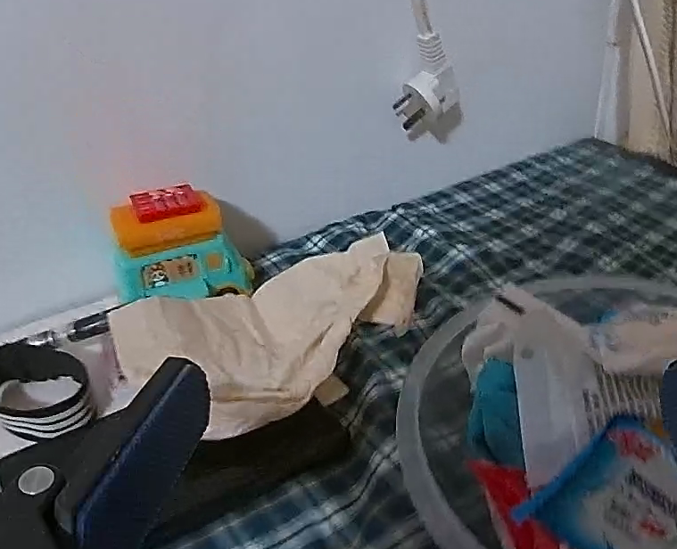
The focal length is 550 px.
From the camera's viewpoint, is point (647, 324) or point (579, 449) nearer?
point (579, 449)

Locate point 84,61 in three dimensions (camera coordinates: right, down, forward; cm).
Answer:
(-15.3, -11.6, 27.9)

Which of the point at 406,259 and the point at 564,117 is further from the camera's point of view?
the point at 564,117

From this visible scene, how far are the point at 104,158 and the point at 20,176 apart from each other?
56mm

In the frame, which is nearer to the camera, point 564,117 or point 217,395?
point 217,395

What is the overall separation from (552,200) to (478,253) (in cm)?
12.8

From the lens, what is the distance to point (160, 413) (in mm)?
91

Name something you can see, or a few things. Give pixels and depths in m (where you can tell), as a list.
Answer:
- black slab (255, 453): 0.239 m
- crumpled paper (264, 333): 0.302 m
- striped band (38, 390)
- toy truck (172, 248): 0.310 m
- clear bowl (425, 476)
- plug (425, 95): 0.391 m

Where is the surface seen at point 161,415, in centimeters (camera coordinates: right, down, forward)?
(-3.1, 2.5, 9.1)

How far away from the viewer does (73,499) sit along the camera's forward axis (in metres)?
0.07

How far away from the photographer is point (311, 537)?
8.30 inches

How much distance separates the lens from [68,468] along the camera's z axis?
0.07 meters

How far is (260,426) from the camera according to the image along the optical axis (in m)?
0.25

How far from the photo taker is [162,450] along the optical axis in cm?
9.0

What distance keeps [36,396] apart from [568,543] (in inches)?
10.61

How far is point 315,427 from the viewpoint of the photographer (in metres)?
0.25

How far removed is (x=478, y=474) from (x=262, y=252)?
0.26 meters

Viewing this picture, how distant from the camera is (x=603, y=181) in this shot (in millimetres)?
486
